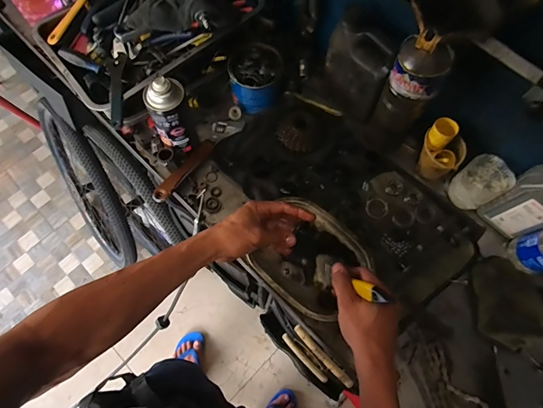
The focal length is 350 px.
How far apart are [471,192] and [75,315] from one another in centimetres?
61.4

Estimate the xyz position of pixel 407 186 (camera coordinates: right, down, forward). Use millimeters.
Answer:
(253, -33, 662)

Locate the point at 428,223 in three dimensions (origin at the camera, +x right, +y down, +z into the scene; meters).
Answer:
(0.277, 0.034, 0.628)

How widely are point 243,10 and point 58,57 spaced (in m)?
0.362

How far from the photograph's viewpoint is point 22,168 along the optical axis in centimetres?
161.2

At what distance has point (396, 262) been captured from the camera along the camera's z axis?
61.5 centimetres

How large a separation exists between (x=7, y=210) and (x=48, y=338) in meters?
1.513

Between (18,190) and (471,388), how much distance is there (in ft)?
5.872

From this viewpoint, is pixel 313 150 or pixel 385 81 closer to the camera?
pixel 385 81

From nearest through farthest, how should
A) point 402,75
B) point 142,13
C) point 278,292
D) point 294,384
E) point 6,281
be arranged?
point 402,75
point 278,292
point 142,13
point 294,384
point 6,281

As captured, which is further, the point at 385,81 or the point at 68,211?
the point at 68,211

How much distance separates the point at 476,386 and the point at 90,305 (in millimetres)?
565

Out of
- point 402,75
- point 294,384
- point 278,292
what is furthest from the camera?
point 294,384

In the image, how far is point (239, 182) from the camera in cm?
66.3

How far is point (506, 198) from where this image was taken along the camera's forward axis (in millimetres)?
581

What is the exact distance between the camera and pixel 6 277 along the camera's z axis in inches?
57.03

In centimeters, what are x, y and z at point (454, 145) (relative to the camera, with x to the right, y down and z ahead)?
(31.2, -9.9, 60.8)

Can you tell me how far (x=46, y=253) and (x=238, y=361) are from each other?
927 mm

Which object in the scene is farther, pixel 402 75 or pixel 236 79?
pixel 236 79

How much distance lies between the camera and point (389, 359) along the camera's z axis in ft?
1.425

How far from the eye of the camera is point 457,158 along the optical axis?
1.990 ft

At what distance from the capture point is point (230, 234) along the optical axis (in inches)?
19.32

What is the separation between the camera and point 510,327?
0.566 meters
